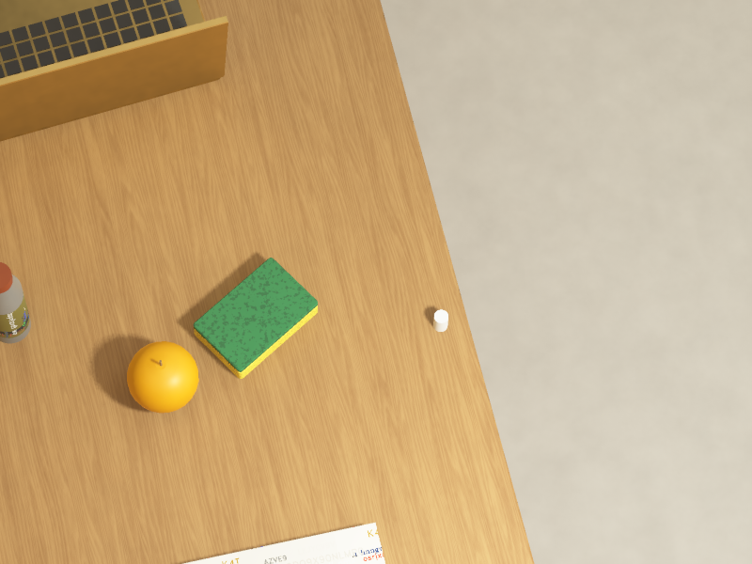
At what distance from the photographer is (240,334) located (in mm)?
2777

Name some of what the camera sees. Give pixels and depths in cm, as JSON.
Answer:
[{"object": "sponge", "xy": [256, 318], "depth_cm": 278.5}]

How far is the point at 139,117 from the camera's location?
9.535 ft

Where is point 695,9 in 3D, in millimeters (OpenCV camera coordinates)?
(455, -388, 3772)

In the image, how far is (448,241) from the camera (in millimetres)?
3620

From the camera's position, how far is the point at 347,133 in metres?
2.903

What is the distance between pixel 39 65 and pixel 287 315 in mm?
411

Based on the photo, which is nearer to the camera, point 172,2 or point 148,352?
point 148,352

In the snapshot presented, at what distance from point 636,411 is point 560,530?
0.651ft

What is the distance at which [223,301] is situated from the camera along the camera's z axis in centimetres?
279.2

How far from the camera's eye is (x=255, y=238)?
2.850 m

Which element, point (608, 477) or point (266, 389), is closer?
point (266, 389)

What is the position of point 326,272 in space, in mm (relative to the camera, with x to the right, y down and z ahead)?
(-53, -11, 2836)

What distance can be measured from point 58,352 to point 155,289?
0.408 feet

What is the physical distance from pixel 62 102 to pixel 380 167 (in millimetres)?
352

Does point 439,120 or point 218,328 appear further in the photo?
point 439,120

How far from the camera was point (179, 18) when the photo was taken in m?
2.942

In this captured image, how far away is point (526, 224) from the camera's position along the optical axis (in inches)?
143.02
